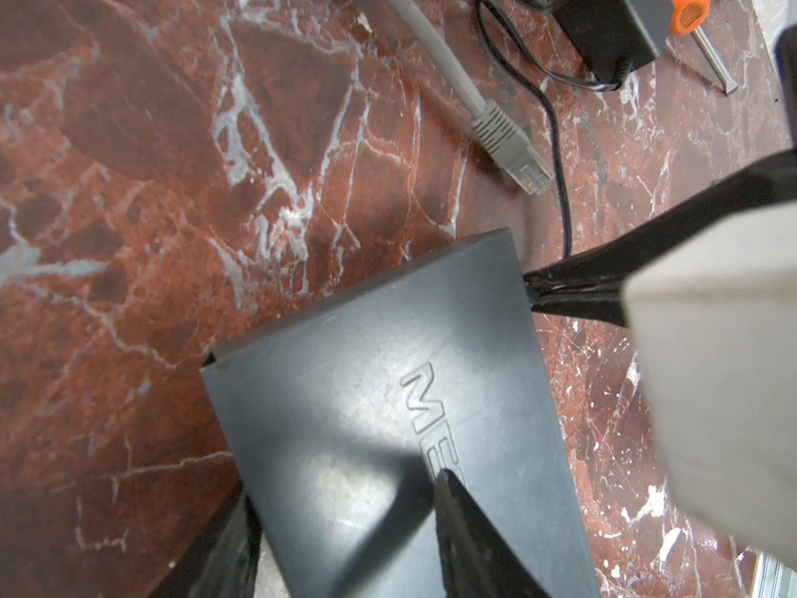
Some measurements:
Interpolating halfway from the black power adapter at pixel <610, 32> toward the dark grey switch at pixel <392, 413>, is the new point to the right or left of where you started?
left

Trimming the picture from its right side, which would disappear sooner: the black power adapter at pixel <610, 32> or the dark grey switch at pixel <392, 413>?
the black power adapter

